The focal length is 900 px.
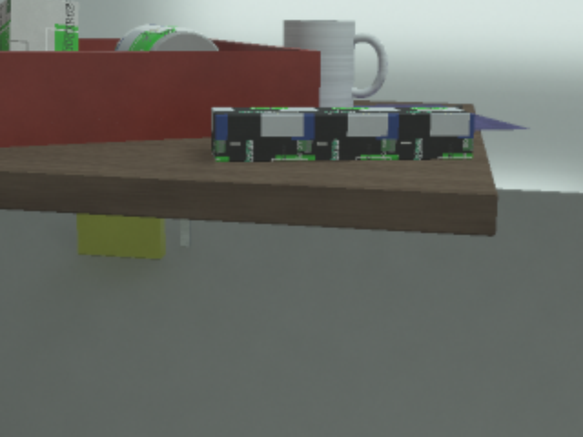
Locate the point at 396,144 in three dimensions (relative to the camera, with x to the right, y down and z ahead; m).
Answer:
(0.080, -0.056, 0.682)

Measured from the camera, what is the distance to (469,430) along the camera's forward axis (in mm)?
2292

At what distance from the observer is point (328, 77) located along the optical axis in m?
0.933

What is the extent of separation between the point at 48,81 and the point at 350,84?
1.155ft

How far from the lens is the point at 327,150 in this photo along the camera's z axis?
67.4 centimetres

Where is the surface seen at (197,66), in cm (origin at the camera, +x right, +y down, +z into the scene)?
(-8.0, -13.1, 76.7)

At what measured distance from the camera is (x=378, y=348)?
9.281 feet

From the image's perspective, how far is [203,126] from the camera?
2.561 feet

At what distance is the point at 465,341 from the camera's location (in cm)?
289.9

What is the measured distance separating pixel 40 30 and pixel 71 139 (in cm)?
15.7

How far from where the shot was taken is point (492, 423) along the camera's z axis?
233.3 centimetres

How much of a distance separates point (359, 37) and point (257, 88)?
0.648ft

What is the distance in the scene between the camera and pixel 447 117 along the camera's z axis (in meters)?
0.683

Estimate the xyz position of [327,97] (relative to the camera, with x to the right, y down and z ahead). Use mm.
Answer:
(37, -128, 938)

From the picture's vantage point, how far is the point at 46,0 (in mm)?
835
